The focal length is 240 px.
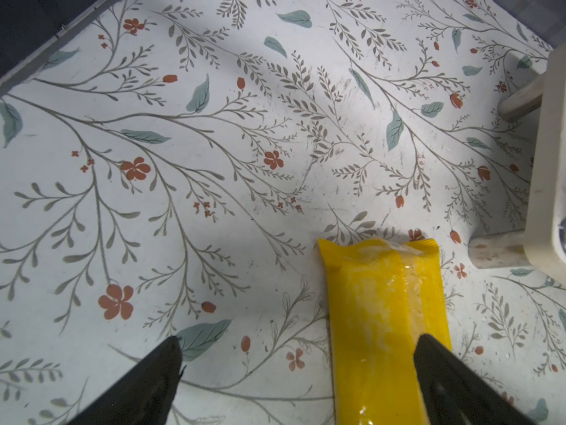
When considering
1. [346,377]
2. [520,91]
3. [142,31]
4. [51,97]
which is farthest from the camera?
[520,91]

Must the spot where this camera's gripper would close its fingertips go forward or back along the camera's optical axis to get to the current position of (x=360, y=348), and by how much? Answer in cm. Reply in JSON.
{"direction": "forward", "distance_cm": 4.2}

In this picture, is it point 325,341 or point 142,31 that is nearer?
point 325,341

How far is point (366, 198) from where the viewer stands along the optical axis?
186 mm

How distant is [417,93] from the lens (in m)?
0.223

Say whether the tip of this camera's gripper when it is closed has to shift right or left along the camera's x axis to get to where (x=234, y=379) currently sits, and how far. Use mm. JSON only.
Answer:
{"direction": "left", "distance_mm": 33}

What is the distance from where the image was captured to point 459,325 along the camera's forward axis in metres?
0.175

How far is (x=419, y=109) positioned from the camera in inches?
8.59

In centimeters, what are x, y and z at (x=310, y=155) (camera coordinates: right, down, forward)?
(2.2, -4.2, 18.6)

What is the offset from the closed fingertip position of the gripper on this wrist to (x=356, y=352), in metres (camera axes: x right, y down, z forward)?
(0.037, 0.025, 0.042)

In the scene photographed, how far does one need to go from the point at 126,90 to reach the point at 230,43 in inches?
3.37

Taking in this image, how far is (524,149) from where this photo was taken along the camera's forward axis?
0.764 feet

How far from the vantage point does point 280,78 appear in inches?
7.78

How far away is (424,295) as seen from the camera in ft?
0.487

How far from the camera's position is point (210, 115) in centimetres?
17.9

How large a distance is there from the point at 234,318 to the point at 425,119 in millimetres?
228

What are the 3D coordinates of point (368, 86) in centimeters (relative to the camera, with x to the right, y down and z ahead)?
(7.8, -10.7, 21.3)

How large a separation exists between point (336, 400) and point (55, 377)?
5.95 inches

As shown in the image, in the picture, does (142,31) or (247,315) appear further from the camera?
(142,31)

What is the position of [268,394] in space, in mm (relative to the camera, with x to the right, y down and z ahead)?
(-8, 101, 143)

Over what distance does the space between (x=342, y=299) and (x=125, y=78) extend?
0.202 m

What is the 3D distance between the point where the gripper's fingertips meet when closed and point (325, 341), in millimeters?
71

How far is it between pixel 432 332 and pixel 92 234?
0.700ft

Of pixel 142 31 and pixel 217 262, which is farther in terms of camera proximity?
pixel 142 31

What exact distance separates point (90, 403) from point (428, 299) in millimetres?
199

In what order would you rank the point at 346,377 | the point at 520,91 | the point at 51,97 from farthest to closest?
the point at 520,91, the point at 51,97, the point at 346,377

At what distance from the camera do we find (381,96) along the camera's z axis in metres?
0.214
